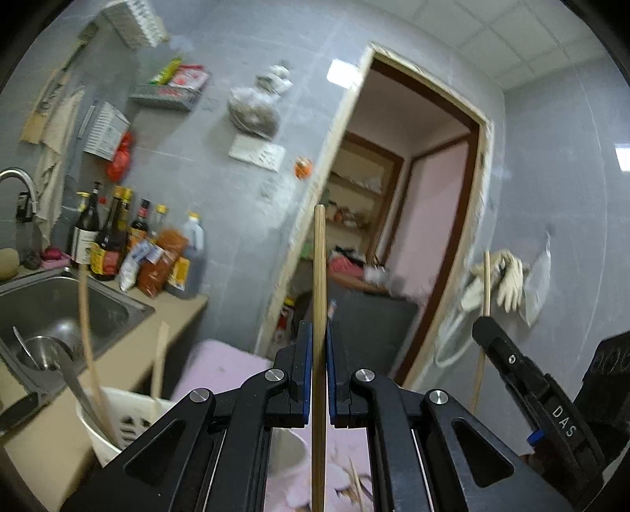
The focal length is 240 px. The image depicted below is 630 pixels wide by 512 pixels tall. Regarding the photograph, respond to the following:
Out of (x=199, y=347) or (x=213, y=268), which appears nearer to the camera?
(x=199, y=347)

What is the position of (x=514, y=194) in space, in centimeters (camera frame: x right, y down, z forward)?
(91.8, -33.1, 80.5)

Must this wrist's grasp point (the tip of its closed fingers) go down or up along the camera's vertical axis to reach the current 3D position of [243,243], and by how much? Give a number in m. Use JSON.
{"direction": "up", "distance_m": 0.104}

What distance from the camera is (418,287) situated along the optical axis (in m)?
1.431

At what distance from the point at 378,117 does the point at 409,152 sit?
45.5 cm

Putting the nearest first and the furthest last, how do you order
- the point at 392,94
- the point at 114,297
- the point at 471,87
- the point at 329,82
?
the point at 114,297, the point at 329,82, the point at 471,87, the point at 392,94

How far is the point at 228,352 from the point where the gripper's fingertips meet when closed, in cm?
40.6

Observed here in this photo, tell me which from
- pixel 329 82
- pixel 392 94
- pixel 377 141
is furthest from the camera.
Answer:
pixel 377 141

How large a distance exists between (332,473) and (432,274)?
129.6 centimetres

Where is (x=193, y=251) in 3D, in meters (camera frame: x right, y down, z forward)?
(-0.360, -0.041, 0.642)

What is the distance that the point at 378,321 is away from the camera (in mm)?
1288

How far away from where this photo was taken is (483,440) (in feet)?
0.140

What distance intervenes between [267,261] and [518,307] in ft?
3.107

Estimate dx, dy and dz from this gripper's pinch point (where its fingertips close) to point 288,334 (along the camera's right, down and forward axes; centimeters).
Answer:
(-21.6, 49.6, 166.3)

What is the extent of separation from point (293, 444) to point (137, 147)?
3.191ft

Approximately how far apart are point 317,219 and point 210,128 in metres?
0.765

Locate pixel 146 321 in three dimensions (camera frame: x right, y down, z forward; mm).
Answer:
(-383, 126, 437)

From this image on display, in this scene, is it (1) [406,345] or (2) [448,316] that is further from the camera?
(1) [406,345]

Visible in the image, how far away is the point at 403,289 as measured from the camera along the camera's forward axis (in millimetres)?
1613

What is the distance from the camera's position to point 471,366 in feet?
2.653

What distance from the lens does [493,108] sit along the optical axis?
0.853 m

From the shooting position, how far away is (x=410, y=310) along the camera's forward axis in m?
1.341

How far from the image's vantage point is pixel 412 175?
74.94 inches

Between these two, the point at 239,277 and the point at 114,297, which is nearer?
the point at 114,297

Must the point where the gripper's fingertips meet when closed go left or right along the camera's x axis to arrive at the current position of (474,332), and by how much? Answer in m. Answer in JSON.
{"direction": "right", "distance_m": 0.107}

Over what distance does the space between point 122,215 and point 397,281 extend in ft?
5.573

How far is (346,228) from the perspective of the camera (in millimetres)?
2176
